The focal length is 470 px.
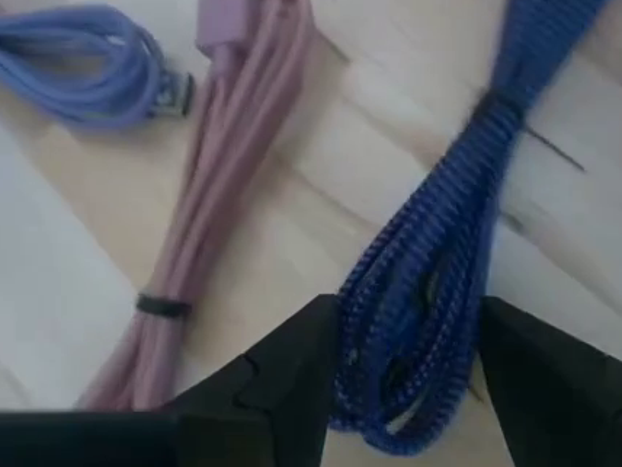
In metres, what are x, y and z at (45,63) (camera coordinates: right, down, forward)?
(-0.078, -0.050, 0.151)

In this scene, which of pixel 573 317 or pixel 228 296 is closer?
pixel 573 317

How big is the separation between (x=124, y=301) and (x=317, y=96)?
0.078m

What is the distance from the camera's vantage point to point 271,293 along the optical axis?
4.99 inches

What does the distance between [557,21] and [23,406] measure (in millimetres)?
176

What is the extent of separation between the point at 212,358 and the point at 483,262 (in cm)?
7.3

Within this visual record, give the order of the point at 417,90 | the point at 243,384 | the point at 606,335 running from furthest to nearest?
1. the point at 417,90
2. the point at 606,335
3. the point at 243,384

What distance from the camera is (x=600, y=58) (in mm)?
110

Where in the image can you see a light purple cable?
[60, 72]

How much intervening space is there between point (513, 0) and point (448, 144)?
0.040 m

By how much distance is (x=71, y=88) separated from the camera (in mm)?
141

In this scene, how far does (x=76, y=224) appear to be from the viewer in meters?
0.150

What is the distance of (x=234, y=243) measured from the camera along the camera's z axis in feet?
0.433

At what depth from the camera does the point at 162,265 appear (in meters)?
0.128

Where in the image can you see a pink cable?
(211, 210)

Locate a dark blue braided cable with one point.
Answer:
(443, 281)

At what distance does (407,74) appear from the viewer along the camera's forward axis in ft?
0.410

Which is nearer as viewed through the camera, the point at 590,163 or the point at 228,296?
the point at 590,163

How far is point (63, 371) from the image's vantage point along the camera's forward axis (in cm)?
14.2

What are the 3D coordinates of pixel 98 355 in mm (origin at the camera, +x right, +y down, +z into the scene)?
(-58, 34, 140)
